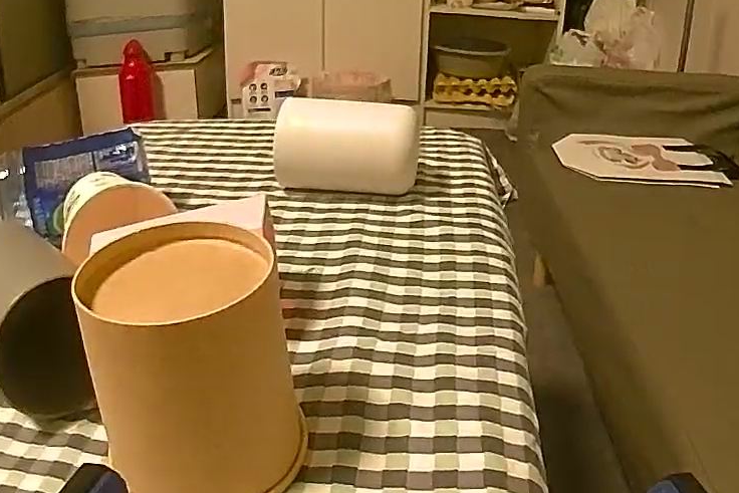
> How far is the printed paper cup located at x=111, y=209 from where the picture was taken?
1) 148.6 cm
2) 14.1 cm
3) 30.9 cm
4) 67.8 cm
3
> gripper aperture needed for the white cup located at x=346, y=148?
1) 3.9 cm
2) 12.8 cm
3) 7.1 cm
3
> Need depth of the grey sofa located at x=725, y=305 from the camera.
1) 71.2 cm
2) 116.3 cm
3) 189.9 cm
1
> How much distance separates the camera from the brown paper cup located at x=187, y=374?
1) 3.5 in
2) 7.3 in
2
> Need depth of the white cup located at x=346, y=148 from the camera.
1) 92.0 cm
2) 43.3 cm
2
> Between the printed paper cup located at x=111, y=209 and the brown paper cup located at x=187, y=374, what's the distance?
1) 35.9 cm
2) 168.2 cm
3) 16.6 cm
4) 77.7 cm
3
